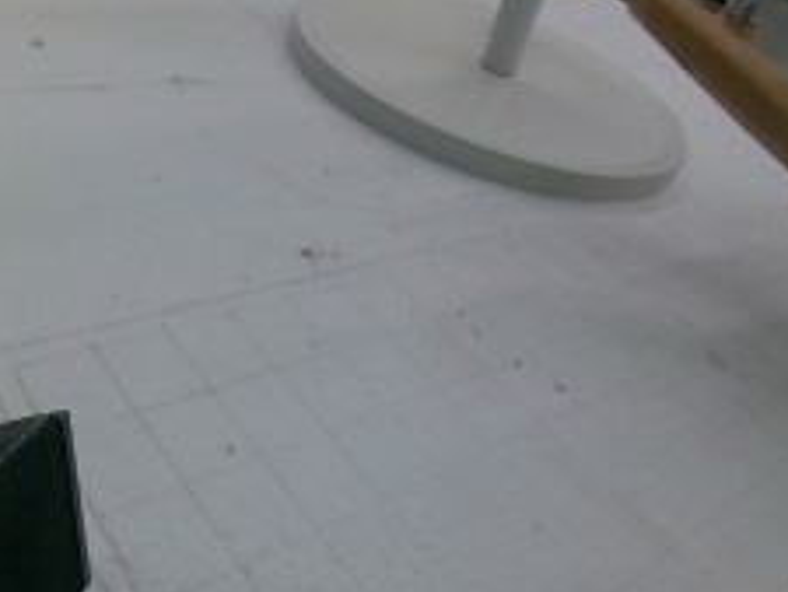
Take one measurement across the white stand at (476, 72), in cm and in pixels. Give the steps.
Real size ≈ 20.4 cm
Edges: (297, 28), (677, 123)
Apparent size = √((677 − 297)² + (123 − 28)²) = 392 px
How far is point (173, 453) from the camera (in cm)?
17.1
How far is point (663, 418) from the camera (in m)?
0.23
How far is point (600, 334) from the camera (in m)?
0.26
